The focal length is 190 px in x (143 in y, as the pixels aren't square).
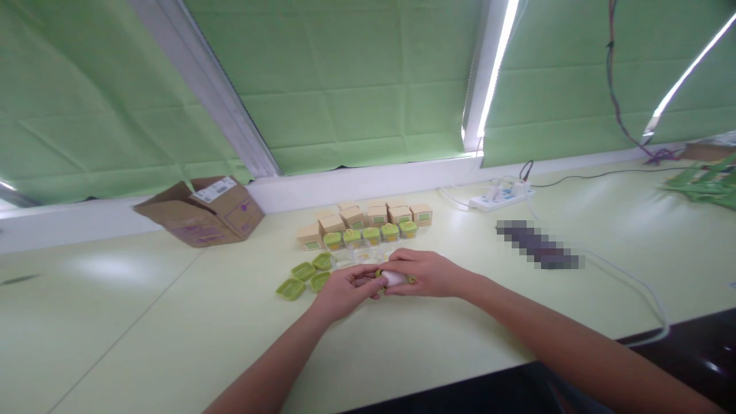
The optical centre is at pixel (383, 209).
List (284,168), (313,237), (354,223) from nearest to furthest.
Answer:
(313,237), (354,223), (284,168)

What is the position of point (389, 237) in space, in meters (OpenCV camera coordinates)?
(0.014, 0.092, 0.466)

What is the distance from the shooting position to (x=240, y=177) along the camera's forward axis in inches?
27.26

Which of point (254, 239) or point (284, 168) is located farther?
point (284, 168)

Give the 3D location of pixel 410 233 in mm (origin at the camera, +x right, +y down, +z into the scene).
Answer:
(66, 81, 472)

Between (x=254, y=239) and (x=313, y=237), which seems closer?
(x=313, y=237)

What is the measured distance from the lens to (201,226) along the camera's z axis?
0.48 m

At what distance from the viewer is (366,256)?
419mm

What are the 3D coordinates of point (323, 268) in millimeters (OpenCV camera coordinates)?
(-131, 171, 408)

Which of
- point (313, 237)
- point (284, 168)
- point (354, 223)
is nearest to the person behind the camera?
point (313, 237)

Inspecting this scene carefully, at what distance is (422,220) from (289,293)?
0.36 meters

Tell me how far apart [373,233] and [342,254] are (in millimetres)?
95

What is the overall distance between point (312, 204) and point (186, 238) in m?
0.42

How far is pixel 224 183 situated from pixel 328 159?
1.123 ft

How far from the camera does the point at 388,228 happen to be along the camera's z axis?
0.47 metres

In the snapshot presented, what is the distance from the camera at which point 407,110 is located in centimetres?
65.5

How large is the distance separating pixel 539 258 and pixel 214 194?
2.624 ft

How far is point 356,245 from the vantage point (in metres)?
0.46

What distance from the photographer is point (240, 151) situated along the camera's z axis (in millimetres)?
588

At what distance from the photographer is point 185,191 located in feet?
1.50

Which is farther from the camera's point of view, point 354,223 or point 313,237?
point 354,223

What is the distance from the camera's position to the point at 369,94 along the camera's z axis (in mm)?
592

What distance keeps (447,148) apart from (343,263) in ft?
2.20
